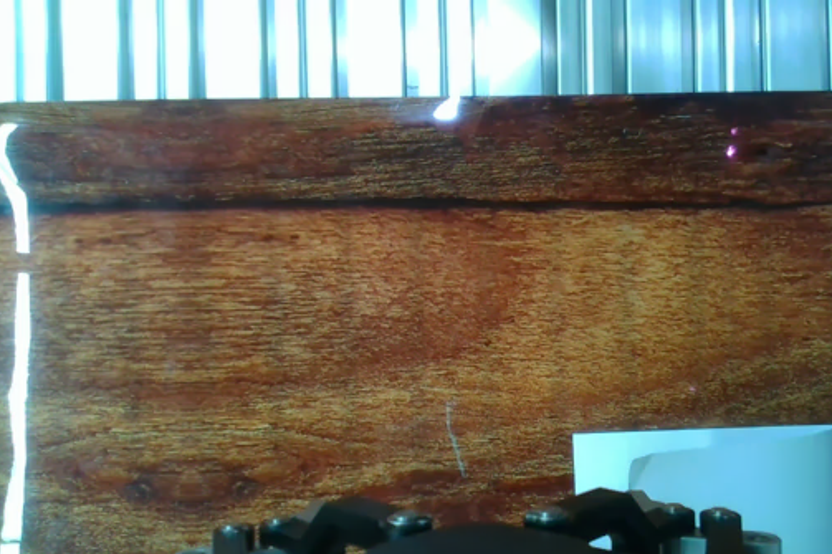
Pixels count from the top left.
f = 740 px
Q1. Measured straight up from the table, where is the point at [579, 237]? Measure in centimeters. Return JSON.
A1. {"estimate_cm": 0.0}

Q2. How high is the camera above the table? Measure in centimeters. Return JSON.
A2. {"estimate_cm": 42.6}

